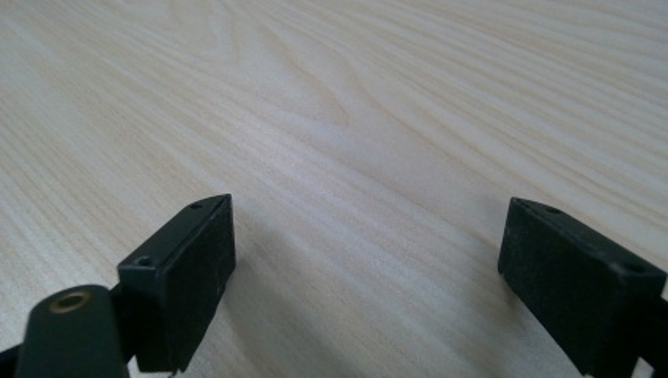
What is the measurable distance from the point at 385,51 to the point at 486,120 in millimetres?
54

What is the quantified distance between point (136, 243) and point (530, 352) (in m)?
0.123

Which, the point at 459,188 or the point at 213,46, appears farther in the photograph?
the point at 213,46

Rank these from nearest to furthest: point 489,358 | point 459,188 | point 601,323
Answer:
1. point 601,323
2. point 489,358
3. point 459,188

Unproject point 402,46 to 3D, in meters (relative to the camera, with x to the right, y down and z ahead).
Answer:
(0.031, -0.064, 0.154)

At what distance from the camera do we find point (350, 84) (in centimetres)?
14.3

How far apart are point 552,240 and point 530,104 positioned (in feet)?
0.282

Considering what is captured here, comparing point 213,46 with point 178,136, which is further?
point 213,46

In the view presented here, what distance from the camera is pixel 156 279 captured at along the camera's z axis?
0.055m

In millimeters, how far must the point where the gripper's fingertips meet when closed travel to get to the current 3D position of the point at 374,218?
6

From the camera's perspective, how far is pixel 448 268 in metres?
0.107

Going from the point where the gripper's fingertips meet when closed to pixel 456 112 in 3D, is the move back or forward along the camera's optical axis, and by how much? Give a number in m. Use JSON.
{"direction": "forward", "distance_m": 0.024}

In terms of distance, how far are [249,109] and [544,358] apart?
0.420 ft

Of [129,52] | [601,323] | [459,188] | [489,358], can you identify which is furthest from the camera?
[129,52]

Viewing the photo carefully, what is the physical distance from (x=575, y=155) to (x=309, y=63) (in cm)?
11.1

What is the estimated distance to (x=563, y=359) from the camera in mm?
95

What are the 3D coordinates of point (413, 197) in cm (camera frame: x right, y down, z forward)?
(2.8, 0.3, 11.9)

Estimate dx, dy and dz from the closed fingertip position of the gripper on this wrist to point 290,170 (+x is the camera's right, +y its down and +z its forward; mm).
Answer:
(-24, -13, 11)

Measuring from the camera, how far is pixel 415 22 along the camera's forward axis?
6.38 inches

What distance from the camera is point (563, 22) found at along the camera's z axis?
0.532ft

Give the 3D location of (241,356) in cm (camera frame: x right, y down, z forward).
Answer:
(-2.6, 4.7, 9.5)

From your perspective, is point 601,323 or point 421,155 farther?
point 421,155

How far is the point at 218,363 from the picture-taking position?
94 mm

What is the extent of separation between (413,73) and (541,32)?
0.224 ft

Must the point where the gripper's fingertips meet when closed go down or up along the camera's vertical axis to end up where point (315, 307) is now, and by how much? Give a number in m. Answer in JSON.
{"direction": "down", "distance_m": 0.029}

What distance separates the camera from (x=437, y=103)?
139 mm

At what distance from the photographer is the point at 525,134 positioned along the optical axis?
13.2 centimetres
